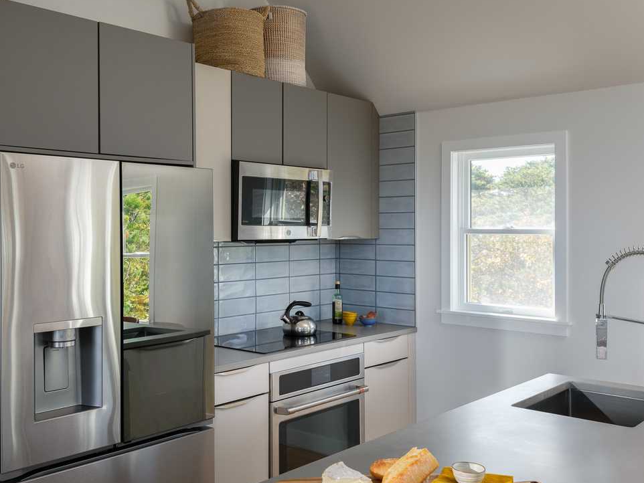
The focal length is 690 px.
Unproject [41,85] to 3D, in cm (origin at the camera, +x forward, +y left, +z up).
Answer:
(224, 92, 51)

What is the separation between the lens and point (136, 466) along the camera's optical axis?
7.90 feet

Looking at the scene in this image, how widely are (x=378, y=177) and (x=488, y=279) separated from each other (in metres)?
0.90

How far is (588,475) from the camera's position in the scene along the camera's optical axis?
167cm

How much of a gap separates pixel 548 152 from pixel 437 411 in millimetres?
1597

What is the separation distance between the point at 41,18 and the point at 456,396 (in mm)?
2910

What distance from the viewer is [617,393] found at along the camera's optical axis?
99.6 inches

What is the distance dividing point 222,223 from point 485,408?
151 centimetres

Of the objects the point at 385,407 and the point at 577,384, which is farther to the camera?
the point at 385,407

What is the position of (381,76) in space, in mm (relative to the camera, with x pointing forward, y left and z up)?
(3942, -334, 935)

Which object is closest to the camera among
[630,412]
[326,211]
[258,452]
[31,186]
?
[31,186]

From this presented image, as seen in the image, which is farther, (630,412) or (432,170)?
(432,170)

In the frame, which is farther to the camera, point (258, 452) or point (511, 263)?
point (511, 263)

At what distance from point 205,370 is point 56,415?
64 centimetres

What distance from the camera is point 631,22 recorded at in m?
3.09

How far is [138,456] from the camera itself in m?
2.42

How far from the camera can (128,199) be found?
2387mm

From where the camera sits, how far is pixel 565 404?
2.63 m

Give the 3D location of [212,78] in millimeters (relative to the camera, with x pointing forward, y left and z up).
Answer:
(3141, 500, 743)

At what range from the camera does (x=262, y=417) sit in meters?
3.16

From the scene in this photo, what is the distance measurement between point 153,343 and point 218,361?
0.59 metres

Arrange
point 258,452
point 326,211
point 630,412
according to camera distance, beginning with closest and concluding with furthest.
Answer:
point 630,412, point 258,452, point 326,211

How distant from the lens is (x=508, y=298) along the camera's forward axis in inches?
151
